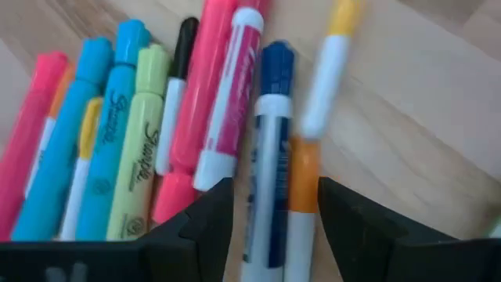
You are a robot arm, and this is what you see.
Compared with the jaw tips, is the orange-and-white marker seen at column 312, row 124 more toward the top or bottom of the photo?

top

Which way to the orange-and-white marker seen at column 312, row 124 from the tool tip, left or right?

right

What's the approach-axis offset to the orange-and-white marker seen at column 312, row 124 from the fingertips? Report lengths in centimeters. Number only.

1.6

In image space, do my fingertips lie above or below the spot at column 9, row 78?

below

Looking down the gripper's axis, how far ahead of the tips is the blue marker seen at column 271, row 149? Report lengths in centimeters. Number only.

1.0

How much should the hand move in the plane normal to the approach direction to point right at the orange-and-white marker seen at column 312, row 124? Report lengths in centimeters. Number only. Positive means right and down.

[1.7, -2.2]

